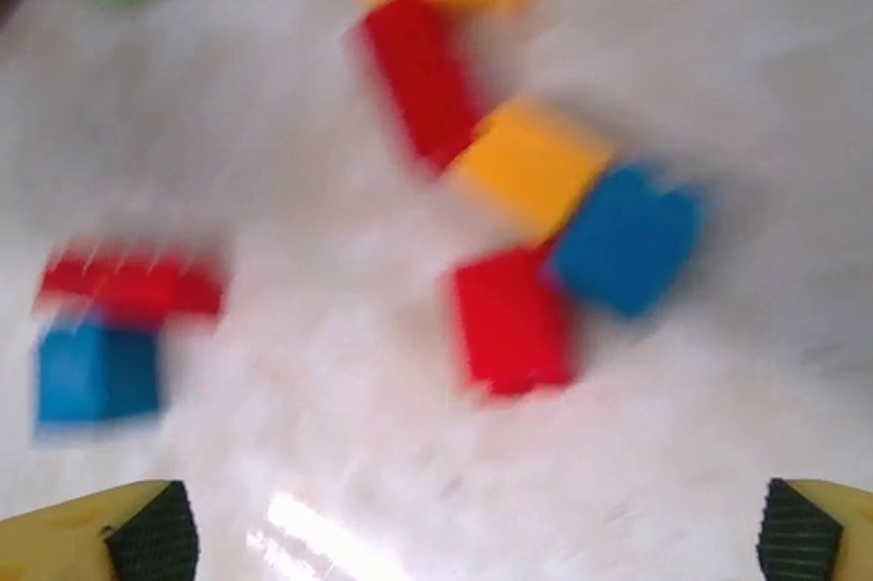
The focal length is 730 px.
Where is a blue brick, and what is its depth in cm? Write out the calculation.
Position in the image: (620, 254)
Endpoints: (595, 301), (658, 186)
Apparent size = sqrt((658 - 595)**2 + (301 - 186)**2) = 131 px
Real size ~ 3.8 cm
Distance = focal length * real size / apparent size = 730 * 3.8 / 131 = 21.2 cm
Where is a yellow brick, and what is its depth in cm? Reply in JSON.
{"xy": [531, 161], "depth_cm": 22.5}
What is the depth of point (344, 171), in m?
0.28
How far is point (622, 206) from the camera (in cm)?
21.3
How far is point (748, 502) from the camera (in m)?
0.21
